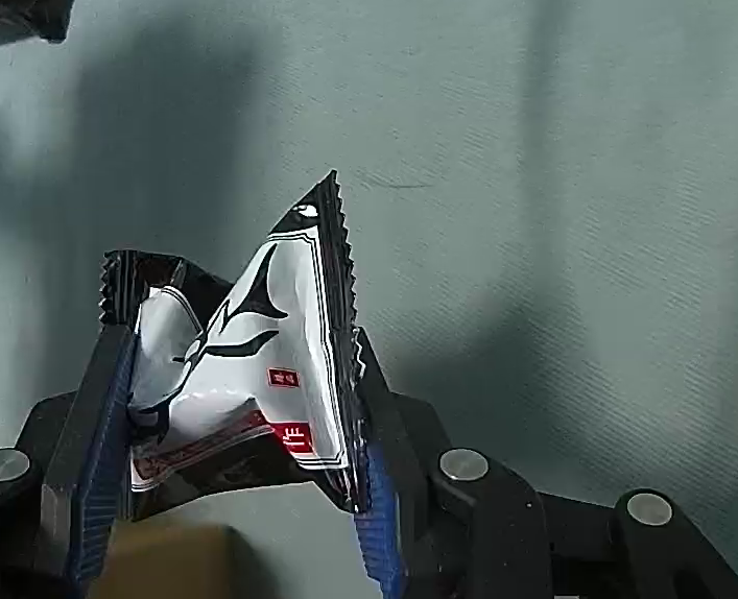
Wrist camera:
(1) How much distance separates the camera from point x=456, y=417, in inches?
Solution: 7.0 in
(2) Given the black-and-white snack packet @ x=242, y=351 and point x=137, y=220, return the one closer to the camera.
Solution: the black-and-white snack packet @ x=242, y=351
(3) Camera-wise, point x=337, y=15 or point x=41, y=453, which is closer?
Solution: point x=41, y=453
